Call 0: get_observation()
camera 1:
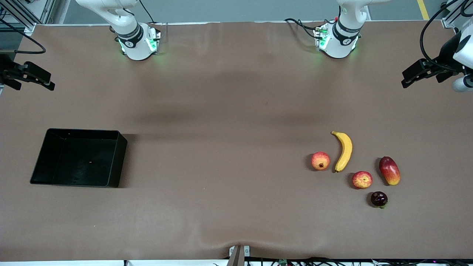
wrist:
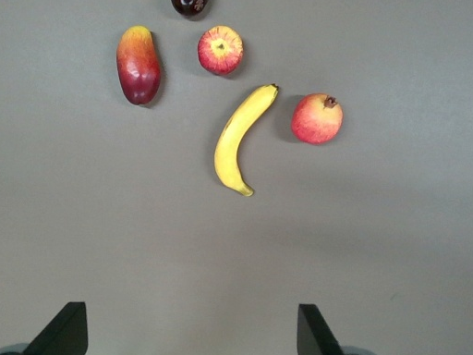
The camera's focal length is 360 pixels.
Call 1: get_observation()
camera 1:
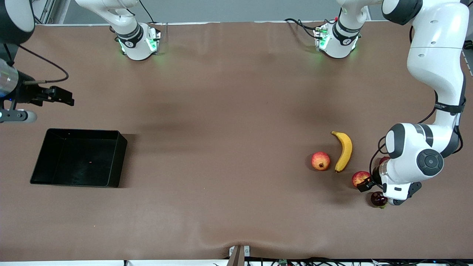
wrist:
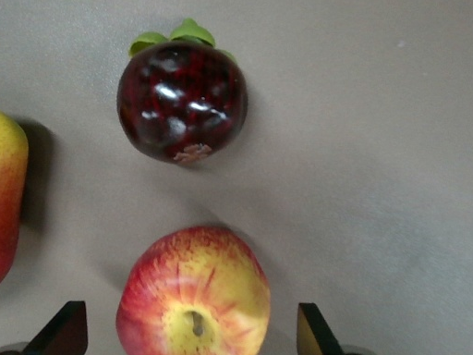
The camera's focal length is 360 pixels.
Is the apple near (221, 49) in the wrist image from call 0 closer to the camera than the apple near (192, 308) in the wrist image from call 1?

no

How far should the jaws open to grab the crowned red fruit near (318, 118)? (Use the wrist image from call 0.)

~2.9 inches

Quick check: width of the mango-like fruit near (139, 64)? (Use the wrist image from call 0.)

~2.6 inches

